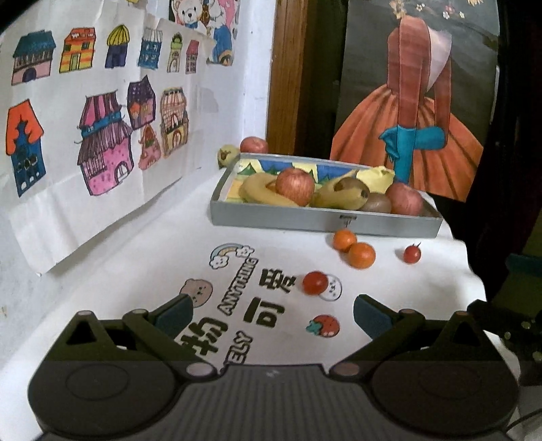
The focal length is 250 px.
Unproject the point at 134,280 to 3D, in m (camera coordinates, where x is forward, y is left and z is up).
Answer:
(0.234, 0.146, -0.048)

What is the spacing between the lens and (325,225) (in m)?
0.333

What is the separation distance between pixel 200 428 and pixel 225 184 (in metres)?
0.402

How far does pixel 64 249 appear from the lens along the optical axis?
0.182 meters

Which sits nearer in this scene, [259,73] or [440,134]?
[259,73]

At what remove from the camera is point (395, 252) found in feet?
1.047

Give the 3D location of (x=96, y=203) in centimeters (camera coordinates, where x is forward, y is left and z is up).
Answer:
(22.3, 19.3, 3.5)

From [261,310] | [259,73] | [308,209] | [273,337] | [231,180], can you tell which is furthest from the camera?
[259,73]

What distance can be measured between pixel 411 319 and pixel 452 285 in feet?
0.830

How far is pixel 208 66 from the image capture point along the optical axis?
0.377m

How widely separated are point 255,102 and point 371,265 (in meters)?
0.510

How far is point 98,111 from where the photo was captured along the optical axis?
7.59 inches

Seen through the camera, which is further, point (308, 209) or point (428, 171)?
point (428, 171)

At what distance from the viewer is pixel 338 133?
782 mm

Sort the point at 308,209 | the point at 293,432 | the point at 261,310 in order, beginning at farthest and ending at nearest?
the point at 308,209 → the point at 261,310 → the point at 293,432

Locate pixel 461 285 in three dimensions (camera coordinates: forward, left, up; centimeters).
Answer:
(26.4, -25.4, -6.7)

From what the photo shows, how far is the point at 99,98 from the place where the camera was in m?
0.186

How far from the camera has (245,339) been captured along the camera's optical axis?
7.73 inches

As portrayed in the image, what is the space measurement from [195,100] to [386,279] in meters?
0.405

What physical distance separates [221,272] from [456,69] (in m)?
0.957

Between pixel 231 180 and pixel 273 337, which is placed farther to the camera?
pixel 231 180

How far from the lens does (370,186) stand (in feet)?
1.710

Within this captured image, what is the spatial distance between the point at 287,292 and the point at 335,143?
0.701 m
